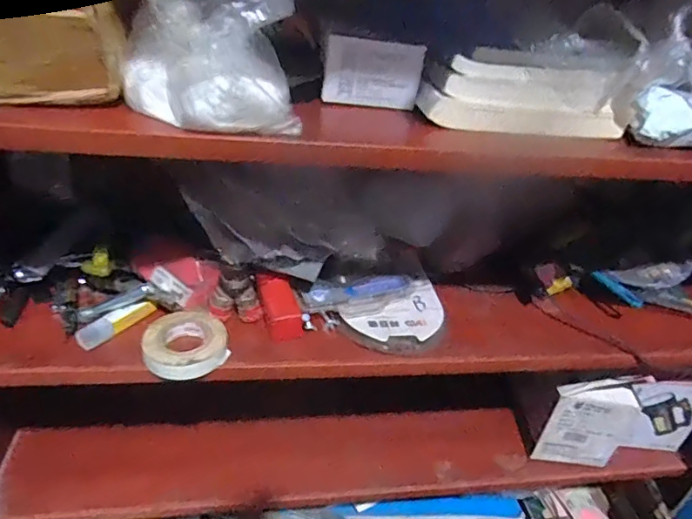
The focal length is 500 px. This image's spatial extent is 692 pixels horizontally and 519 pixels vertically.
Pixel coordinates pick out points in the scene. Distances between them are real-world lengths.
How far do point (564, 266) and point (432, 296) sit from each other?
0.210m

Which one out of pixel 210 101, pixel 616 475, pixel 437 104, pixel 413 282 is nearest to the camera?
pixel 210 101

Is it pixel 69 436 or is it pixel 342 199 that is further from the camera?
pixel 69 436

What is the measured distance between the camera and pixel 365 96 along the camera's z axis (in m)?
0.469

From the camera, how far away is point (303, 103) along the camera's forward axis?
1.524 feet

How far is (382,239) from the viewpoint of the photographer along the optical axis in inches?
24.69

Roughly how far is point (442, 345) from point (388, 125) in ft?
0.831

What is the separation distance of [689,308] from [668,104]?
31.8 cm

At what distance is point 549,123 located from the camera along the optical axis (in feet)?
1.525

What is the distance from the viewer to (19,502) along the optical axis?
0.607m

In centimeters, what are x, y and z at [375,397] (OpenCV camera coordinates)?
(5.1, 23.9, 85.8)

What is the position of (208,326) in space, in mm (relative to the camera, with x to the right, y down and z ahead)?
(-144, 70, 520)

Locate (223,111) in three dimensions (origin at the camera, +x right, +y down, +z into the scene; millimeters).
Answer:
(-90, -109, 364)

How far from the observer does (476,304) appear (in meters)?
0.622

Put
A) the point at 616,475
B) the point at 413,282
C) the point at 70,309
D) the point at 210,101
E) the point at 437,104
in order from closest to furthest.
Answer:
the point at 210,101, the point at 437,104, the point at 70,309, the point at 413,282, the point at 616,475

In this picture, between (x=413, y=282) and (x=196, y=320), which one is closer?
(x=196, y=320)

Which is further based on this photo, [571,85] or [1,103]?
[571,85]

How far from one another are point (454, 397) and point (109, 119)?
685 millimetres

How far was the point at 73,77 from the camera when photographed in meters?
0.391

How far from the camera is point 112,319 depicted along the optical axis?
1.732ft

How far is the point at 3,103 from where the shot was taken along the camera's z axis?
374mm

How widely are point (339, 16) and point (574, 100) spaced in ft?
0.786

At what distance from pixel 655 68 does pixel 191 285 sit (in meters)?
0.485
